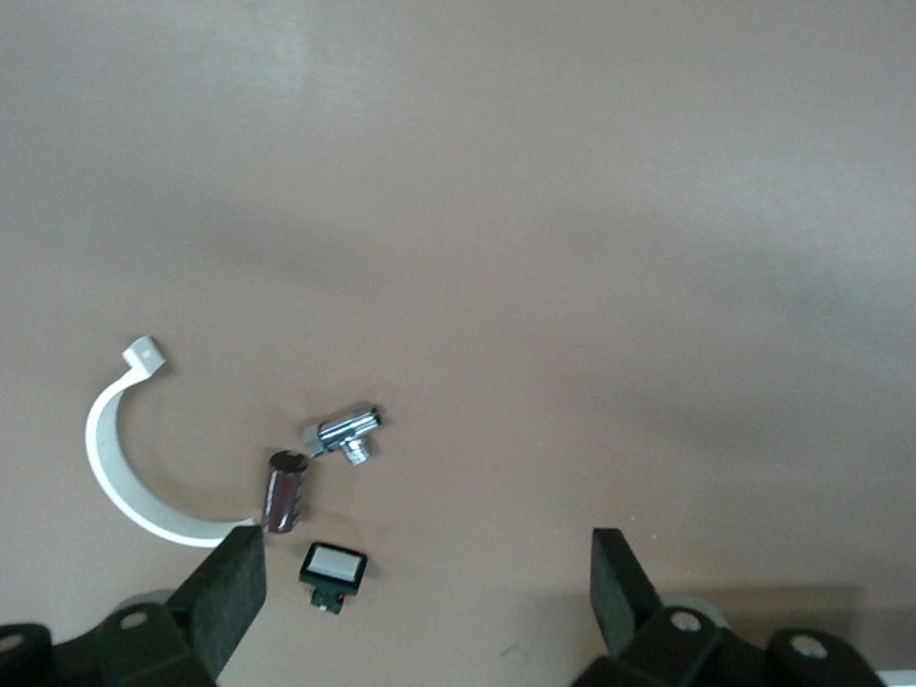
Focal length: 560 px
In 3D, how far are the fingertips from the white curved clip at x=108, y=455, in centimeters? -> 39.8
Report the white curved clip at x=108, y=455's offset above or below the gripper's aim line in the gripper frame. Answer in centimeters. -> 4.9 down
